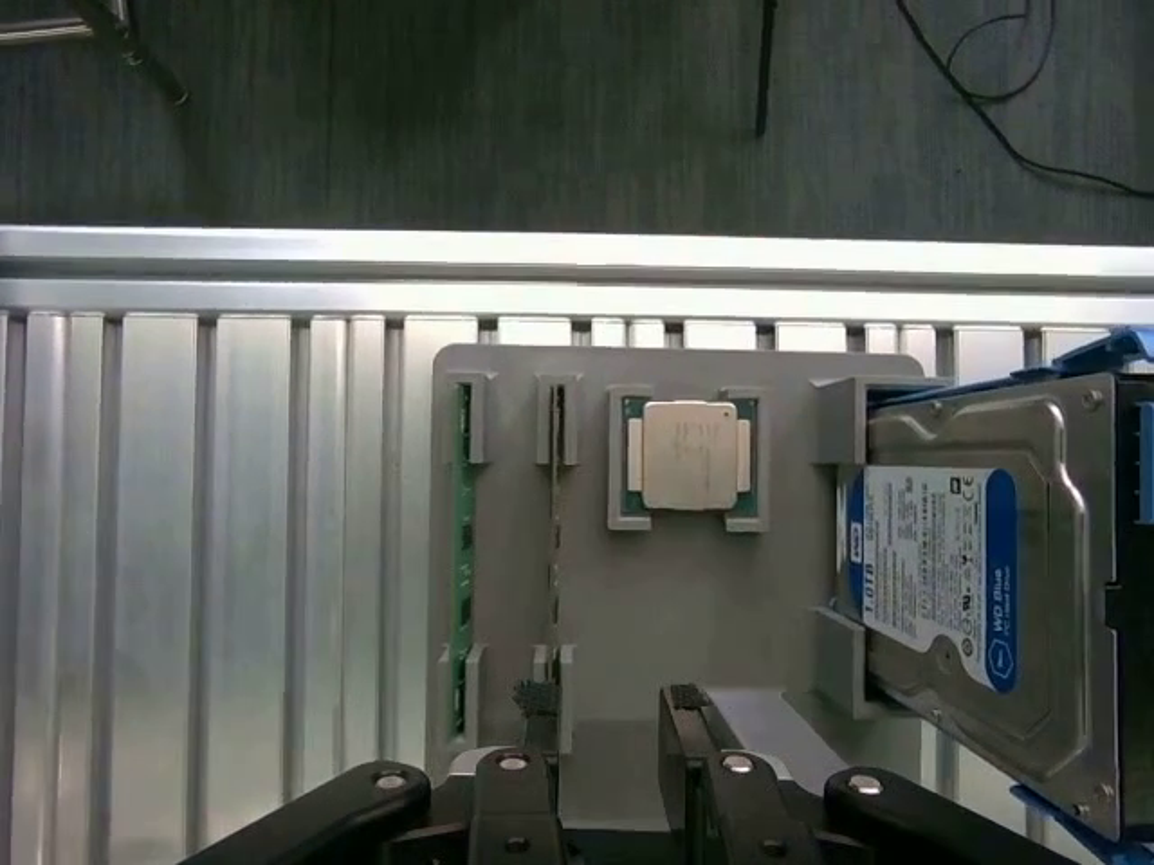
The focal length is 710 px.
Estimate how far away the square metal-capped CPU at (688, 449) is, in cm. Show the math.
Physical size ≈ 4.3 cm
Edge pixels: (688, 402), (688, 510)
Apparent size = 510 - 402 = 108 px
Distance = focal length * physical size / apparent size = 710 * 4.3 / 108 = 28.3 cm
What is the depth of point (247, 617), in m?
0.293
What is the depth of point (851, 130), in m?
1.194
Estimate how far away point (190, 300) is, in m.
0.297
